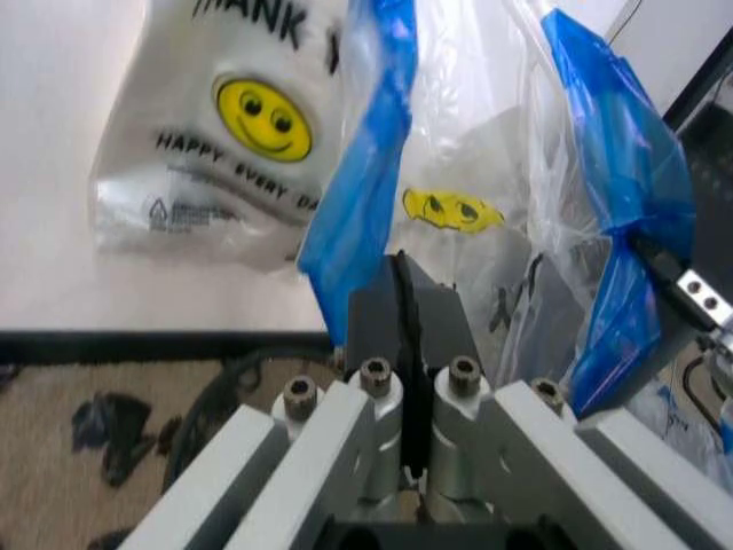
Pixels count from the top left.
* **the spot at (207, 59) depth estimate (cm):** 37.8
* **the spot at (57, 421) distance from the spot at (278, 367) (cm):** 32.1
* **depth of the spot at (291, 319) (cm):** 66.6
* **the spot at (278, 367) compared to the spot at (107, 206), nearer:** spot at (107, 206)
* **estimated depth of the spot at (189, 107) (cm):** 39.4
